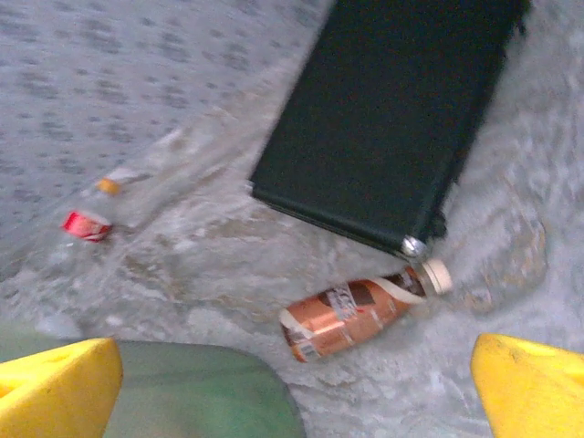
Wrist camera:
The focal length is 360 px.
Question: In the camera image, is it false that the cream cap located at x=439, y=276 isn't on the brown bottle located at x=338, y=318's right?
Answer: yes

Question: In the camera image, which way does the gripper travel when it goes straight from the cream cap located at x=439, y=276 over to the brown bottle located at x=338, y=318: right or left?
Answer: left

